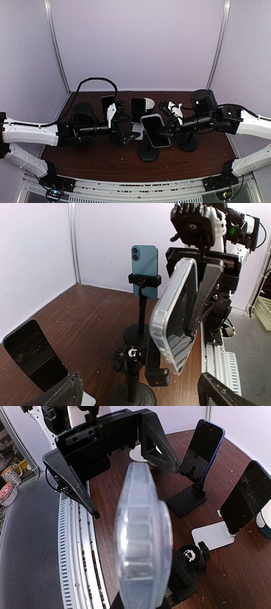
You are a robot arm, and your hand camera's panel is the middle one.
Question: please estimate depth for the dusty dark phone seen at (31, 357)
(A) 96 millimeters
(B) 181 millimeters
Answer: B

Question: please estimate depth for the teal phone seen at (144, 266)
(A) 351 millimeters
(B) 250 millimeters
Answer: A

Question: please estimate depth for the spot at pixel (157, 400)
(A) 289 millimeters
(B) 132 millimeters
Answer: A

